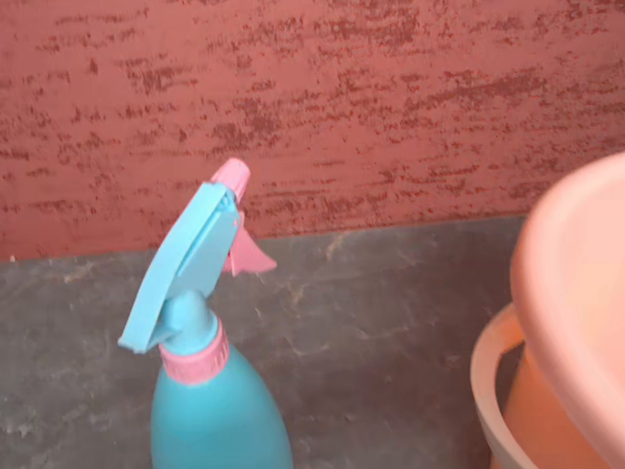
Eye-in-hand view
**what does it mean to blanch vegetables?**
boil briefly, then chill in ice water

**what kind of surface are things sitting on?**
A dark grey, stone-like surface with lighter marks.

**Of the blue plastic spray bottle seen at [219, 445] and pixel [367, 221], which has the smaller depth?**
the blue plastic spray bottle seen at [219, 445]

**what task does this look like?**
maybe picking up a spray bottle

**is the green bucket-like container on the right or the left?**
It's on the right, but it's peach-orange, not green.

